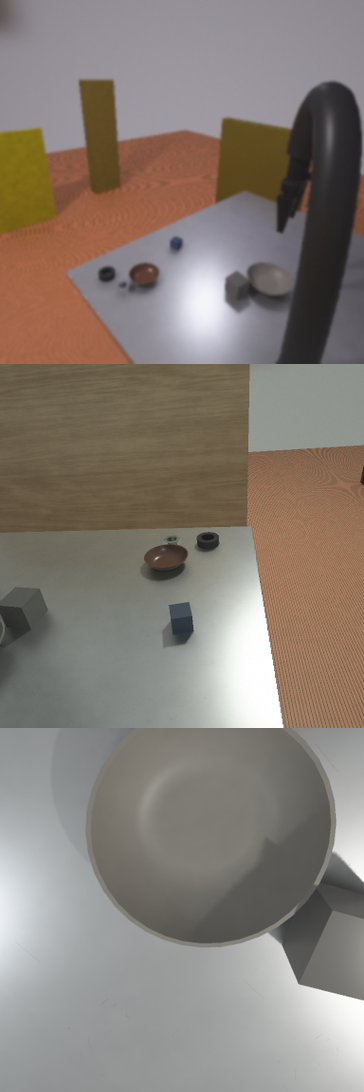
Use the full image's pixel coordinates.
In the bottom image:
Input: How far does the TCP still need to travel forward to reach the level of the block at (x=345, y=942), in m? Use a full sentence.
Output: Only counting the approach direction, the block at (x=345, y=942) is forward of the fingertip plane by 0.180 metres.
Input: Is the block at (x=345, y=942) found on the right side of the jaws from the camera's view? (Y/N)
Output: Y.
